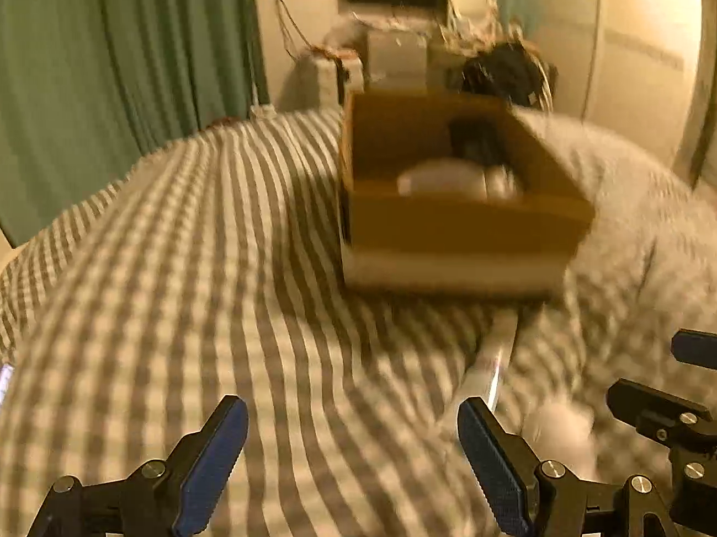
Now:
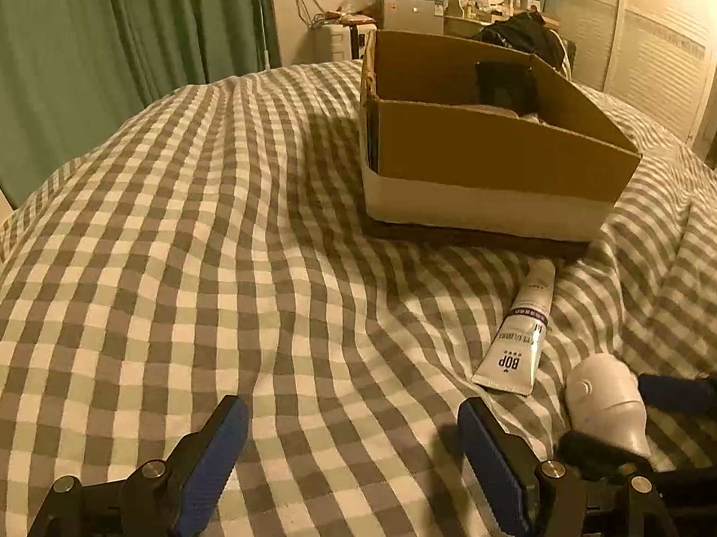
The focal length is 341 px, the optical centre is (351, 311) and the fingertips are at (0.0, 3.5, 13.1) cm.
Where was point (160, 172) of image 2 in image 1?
[158, 248]
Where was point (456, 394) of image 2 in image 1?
[419, 444]
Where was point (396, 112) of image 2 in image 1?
[365, 202]
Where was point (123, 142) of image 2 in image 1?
[124, 214]
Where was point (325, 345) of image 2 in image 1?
[308, 403]
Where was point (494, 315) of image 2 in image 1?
[456, 370]
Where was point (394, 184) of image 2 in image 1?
[366, 258]
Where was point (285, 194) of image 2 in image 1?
[270, 264]
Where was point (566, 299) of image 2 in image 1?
[525, 350]
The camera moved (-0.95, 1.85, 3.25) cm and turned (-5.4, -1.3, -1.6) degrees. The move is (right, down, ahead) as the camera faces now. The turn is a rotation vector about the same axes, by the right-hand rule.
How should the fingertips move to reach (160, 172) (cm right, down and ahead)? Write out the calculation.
In image 1: (158, 248)
Lens distortion: too large to triangulate
Estimated depth: about 17.4 cm
Right of the camera: about -11.9 cm
Down from the camera: about -8.7 cm
From the fingertips = (right, down, depth) - fingertips = (-11.9, -8.7, 17.4) - (0.0, 3.5, 13.1) = (-11.9, -12.2, 4.3) cm
Is that point where the fingertips would close? no
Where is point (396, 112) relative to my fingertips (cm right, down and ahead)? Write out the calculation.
In image 1: (365, 202)
Lens distortion: too large to triangulate
Estimated depth: about 15.8 cm
Right of the camera: about 2.4 cm
Down from the camera: about -10.6 cm
From the fingertips = (right, down, depth) - fingertips = (2.4, -10.6, 15.8) - (0.0, 3.5, 13.1) = (2.4, -14.1, 2.7) cm
Is that point where the fingertips would close? no
